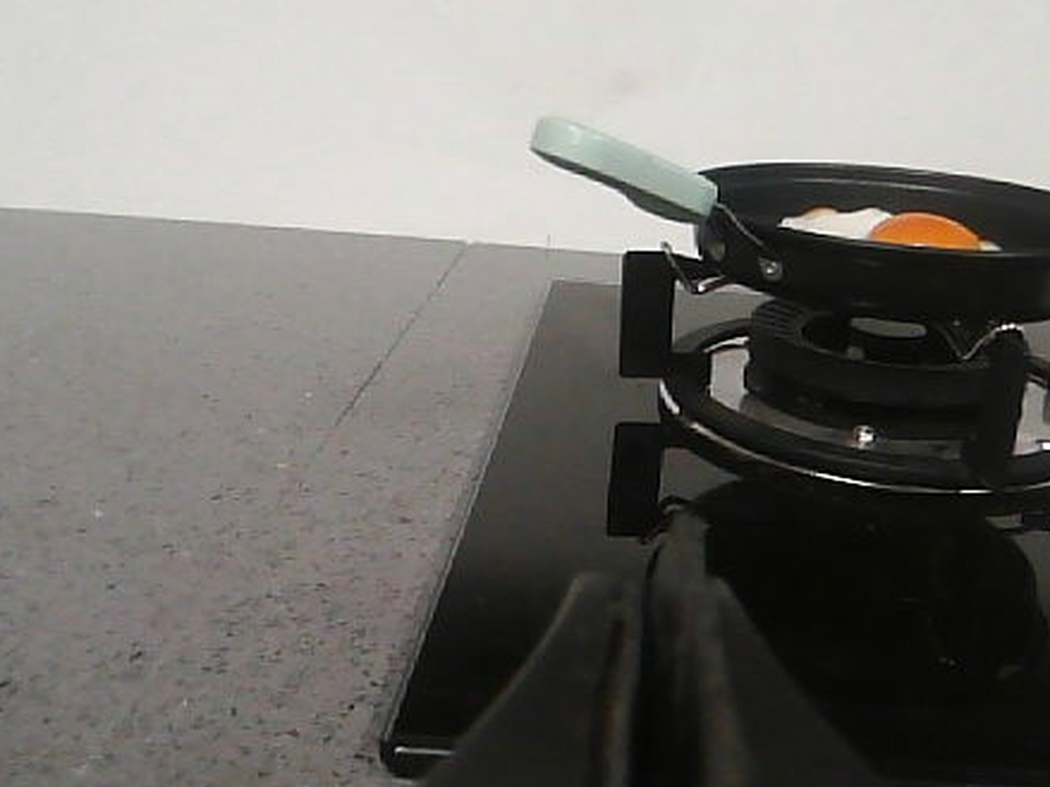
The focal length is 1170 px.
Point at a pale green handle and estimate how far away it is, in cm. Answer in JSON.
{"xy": [663, 187], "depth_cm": 35.3}
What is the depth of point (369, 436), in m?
0.424
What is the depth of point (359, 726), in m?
0.265
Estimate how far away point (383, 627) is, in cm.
30.4
